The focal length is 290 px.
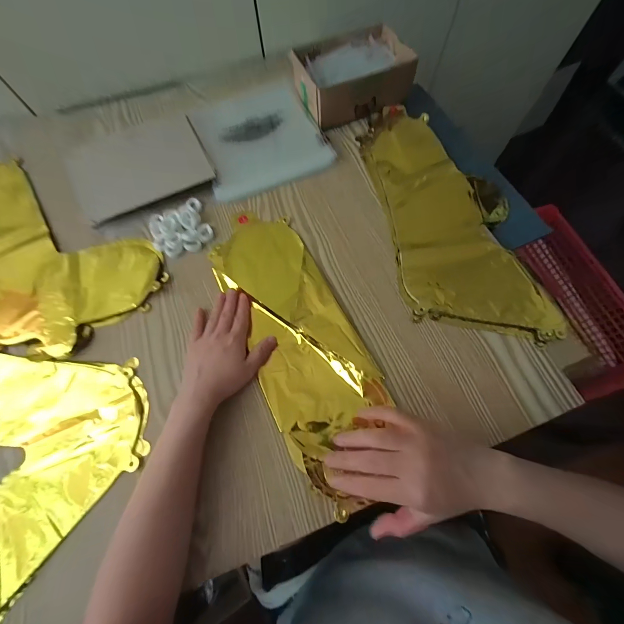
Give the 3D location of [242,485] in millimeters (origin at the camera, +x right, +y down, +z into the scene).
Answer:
(-77, 194, 325)

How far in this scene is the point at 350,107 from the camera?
51.5 cm

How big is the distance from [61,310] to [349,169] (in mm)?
484

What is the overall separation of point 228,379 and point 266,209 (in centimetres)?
27.5

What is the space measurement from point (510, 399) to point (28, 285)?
25.92 inches

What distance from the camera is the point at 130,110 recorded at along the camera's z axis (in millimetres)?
566

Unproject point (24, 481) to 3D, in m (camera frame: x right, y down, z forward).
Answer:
(-0.324, 0.191, 0.328)

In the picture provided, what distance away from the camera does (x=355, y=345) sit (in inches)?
14.62

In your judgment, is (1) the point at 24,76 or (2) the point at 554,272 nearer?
(1) the point at 24,76

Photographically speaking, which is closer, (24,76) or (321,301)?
(321,301)

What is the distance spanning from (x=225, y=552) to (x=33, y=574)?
199 millimetres

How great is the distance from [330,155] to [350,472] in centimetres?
48.1

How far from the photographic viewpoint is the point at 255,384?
362mm

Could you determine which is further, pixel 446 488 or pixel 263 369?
pixel 263 369

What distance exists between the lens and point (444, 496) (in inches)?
9.38

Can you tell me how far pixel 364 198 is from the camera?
46.4 centimetres

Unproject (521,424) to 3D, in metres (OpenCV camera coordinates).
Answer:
(0.241, 0.129, 0.335)

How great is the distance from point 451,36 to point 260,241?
493 mm

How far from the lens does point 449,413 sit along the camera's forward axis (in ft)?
1.113

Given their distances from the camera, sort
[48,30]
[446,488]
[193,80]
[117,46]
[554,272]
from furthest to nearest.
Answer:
1. [554,272]
2. [193,80]
3. [117,46]
4. [48,30]
5. [446,488]

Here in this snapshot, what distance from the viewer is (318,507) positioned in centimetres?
31.1

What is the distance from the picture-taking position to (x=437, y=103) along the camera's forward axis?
559 millimetres

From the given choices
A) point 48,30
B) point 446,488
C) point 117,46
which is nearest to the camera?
point 446,488
